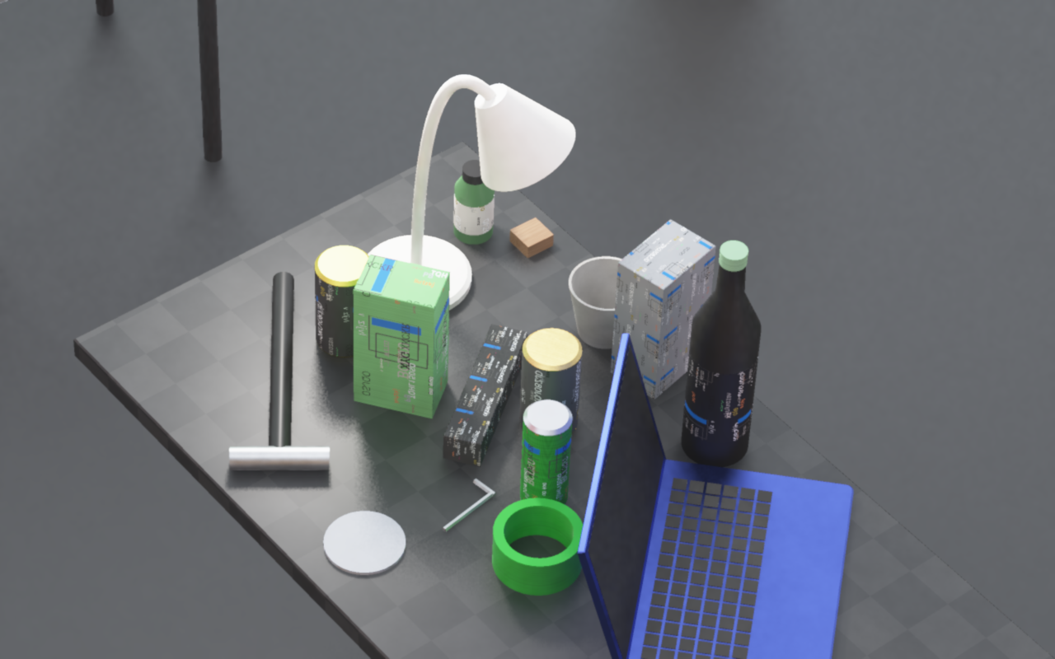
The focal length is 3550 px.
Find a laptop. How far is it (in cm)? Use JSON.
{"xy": [705, 547], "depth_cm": 387.0}
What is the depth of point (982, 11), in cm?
560.4
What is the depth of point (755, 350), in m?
3.864
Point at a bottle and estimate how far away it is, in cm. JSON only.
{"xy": [473, 206], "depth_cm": 417.0}
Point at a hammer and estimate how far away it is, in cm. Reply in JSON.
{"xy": [280, 398], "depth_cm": 399.1}
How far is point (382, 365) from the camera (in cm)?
397.1
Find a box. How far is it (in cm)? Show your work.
Pixel: (400, 335)
Edge pixels: (353, 335), (447, 337)
Apparent size = √((447 − 353)² + (337 − 335)²) = 94 px
Physical size ≈ 10.5 cm
Depth = focal length × physical size / apparent size = 3550 × 10.5 / 94 = 396.5 cm
